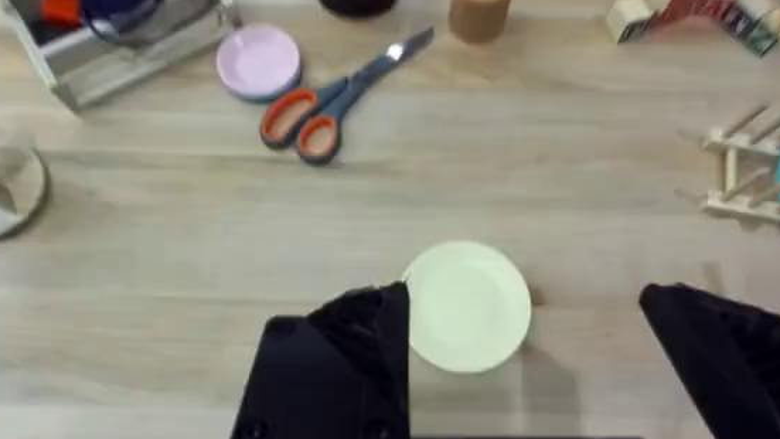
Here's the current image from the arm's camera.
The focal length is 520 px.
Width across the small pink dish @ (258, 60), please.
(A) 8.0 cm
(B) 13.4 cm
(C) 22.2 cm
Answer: A
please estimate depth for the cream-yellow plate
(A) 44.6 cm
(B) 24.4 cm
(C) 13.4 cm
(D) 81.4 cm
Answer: A
